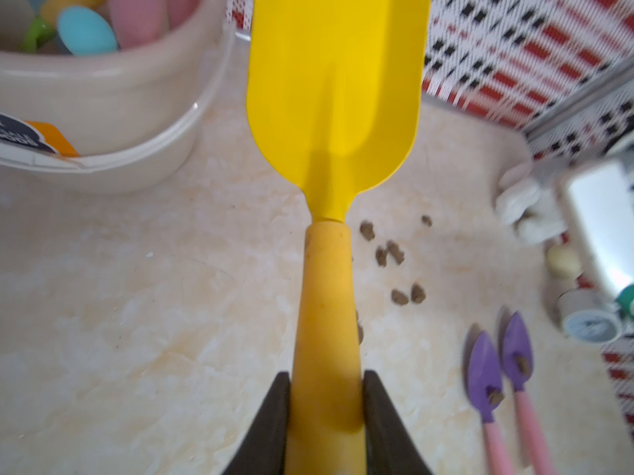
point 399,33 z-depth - 11.0cm
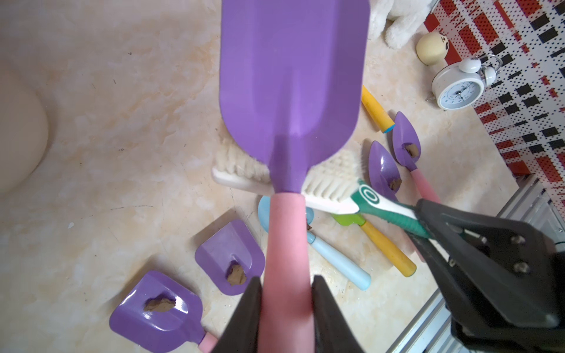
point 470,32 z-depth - 49.7cm
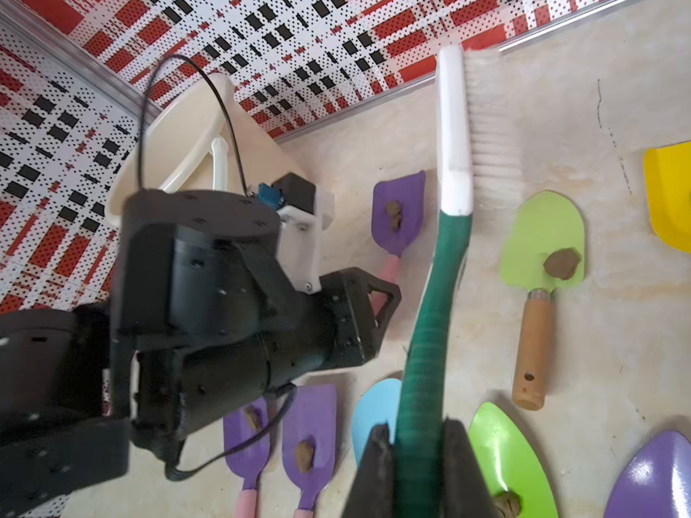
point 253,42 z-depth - 63.5cm
